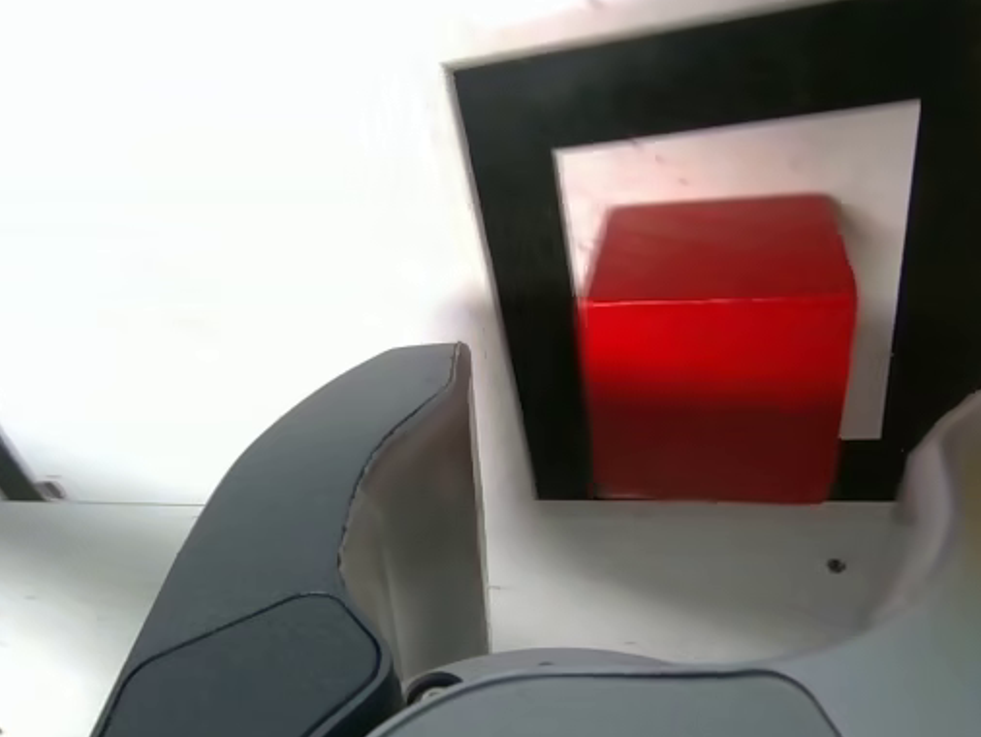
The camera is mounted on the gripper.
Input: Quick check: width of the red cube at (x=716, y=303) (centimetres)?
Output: 3.9 cm
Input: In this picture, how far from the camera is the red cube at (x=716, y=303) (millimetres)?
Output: 110 mm
